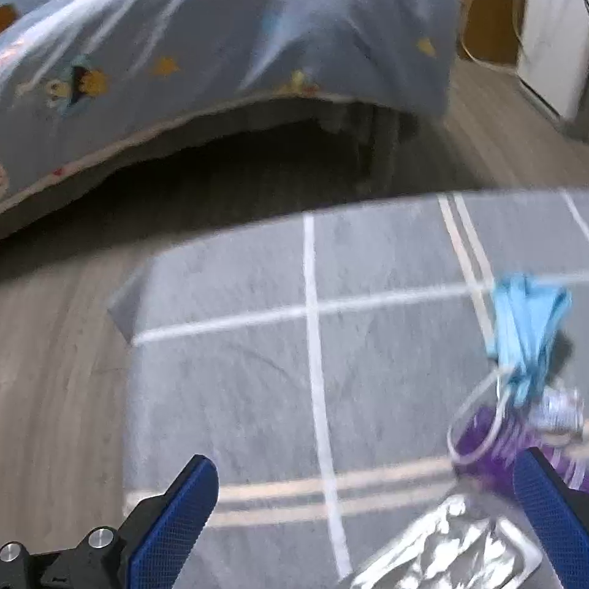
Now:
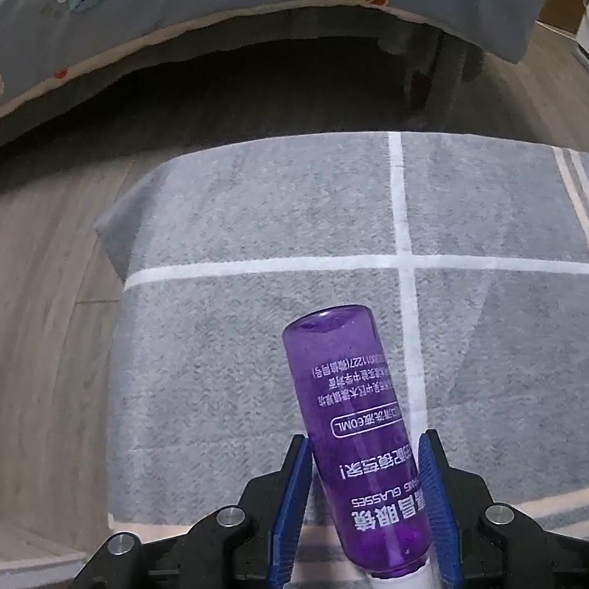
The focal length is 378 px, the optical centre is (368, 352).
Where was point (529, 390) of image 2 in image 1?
[404, 384]
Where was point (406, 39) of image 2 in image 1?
[342, 117]
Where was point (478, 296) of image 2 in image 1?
[364, 325]
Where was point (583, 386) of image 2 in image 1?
[451, 377]
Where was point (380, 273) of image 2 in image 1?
[295, 319]
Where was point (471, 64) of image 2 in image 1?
[405, 127]
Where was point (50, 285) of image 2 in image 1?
[68, 359]
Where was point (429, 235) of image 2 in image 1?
[330, 287]
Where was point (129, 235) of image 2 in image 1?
[132, 312]
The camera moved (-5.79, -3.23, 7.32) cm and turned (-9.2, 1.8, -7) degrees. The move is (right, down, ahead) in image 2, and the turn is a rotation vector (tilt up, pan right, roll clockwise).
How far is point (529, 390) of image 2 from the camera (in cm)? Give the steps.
Same point in image 1: (404, 384)
Lens distortion: too large to triangulate
Depth by eye: about 15.8 cm
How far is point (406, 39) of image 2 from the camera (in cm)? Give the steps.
Same point in image 1: (342, 117)
Lens distortion: too large to triangulate
Depth by eye: about 40.3 cm
